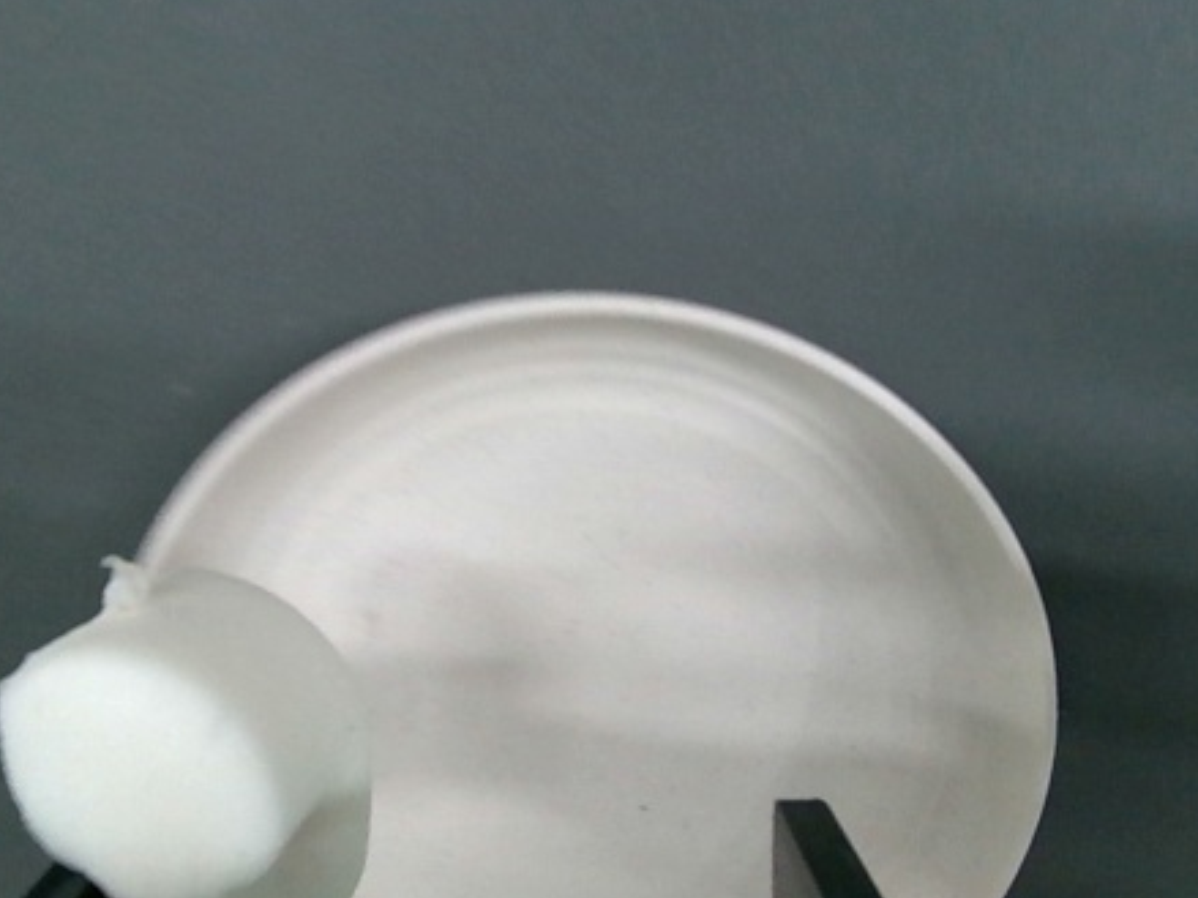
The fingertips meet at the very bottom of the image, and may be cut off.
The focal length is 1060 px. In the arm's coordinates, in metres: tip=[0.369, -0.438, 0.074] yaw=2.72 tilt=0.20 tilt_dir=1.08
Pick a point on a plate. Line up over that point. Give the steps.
Plate: at (653, 577)
Going straight down, the gripper lands at: (496, 643)
Gap right in the picture ≈ 0.035 m
Gap up in the picture ≈ 0.017 m
Picture right, in the arm's axes = (cos(yaw), sin(yaw)) = (cos(2.72), sin(2.72)) = (-0.912, 0.409)
Picture up, in the arm's axes = (-sin(yaw), cos(yaw)) = (-0.409, -0.912)
Move = gap right * picture right + gap up * picture up = 0.035 * (-0.912, 0.409) + 0.017 * (-0.409, -0.912) = (-0.039, -0.001) m
Goal = tip + move = (0.369, -0.438) + (-0.039, -0.001) = (0.330, -0.439) m
Length of the move = sqrt((-0.039)^2 + (-0.001)^2) = 0.039 m
Lined up already (within 0.02 m)? 0.039 >= 0.02, so no
